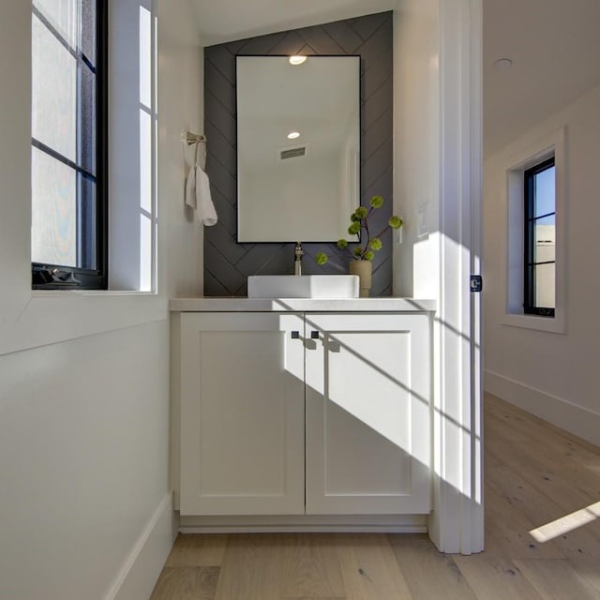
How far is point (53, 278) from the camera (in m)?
1.03
